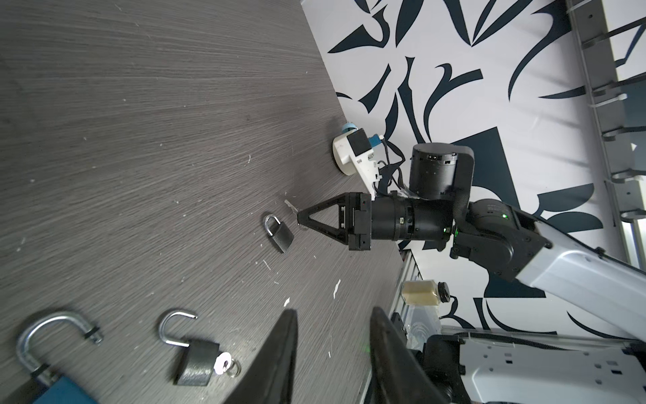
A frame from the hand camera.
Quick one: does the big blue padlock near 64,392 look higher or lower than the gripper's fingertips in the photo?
lower
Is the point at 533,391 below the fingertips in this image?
yes
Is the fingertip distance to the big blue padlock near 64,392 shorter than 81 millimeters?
no
